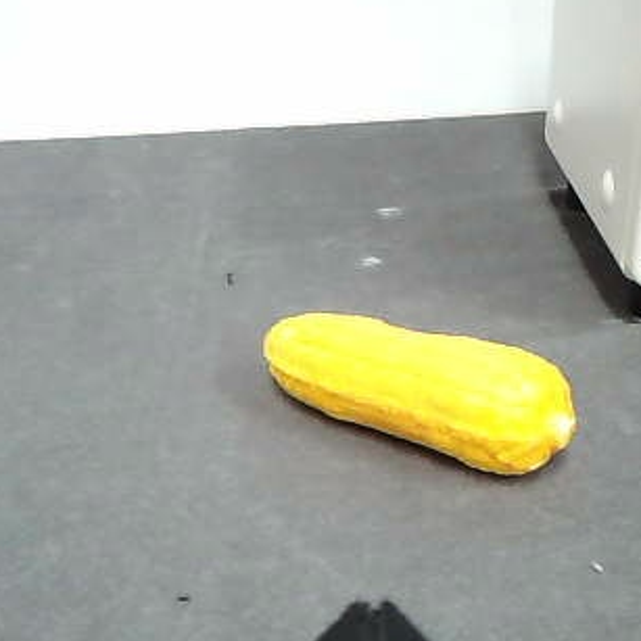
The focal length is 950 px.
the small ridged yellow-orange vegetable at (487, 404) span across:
40 mm
